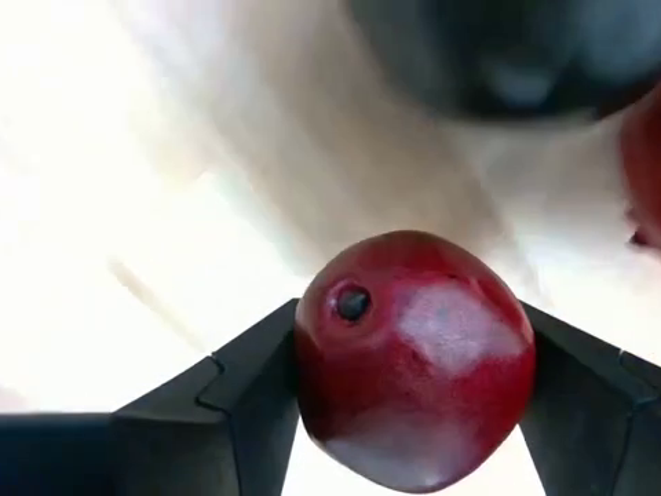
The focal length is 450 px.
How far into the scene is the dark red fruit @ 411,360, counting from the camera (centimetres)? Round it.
around 7cm
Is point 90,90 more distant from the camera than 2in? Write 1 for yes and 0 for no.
1
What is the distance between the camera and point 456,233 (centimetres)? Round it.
around 11cm
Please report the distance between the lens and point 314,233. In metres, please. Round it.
around 0.12m
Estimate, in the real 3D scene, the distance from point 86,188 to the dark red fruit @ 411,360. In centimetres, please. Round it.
around 9cm
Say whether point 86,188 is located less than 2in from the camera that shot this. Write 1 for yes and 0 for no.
0
